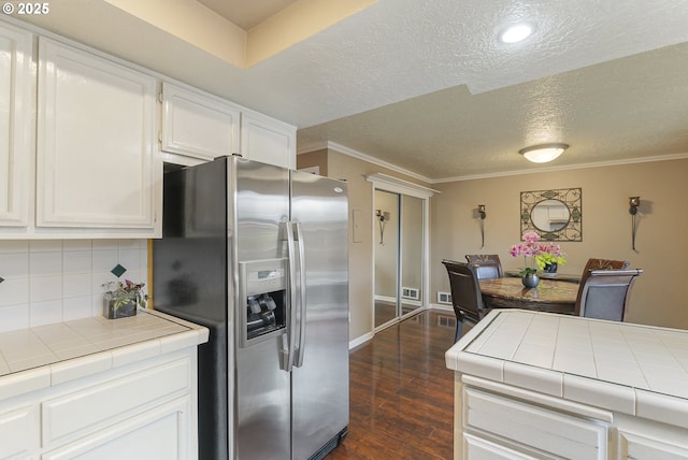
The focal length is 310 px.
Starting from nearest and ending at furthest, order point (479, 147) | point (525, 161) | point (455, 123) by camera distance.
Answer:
point (455, 123), point (479, 147), point (525, 161)

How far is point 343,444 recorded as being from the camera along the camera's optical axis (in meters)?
2.01

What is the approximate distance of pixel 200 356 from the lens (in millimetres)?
1491

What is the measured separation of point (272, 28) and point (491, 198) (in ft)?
15.2

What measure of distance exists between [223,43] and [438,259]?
4982mm

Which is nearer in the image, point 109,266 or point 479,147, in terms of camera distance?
point 109,266

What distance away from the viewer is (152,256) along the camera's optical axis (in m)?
1.82

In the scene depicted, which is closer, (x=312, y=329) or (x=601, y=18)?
(x=601, y=18)

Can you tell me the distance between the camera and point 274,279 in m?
1.53

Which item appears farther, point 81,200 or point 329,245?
point 329,245

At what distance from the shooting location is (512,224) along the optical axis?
4.92 meters

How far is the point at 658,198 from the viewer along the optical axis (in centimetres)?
397

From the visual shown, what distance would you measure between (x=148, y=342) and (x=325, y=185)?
1.16m

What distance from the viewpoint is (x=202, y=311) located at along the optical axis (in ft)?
4.87

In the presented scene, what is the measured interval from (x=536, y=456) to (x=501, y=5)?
1448 millimetres

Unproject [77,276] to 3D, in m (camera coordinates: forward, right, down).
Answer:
(1.57, -1.36, 0.24)

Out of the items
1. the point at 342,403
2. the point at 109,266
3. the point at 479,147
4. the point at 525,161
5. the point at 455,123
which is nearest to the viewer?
the point at 109,266

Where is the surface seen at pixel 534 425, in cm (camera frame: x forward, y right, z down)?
(87, 54, 55)

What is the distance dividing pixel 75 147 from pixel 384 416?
248 centimetres

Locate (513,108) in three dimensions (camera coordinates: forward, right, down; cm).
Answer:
(247, 136, -98)

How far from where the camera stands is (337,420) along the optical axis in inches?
76.6

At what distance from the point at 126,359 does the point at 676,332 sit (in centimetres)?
213

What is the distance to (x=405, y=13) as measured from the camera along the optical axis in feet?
3.67
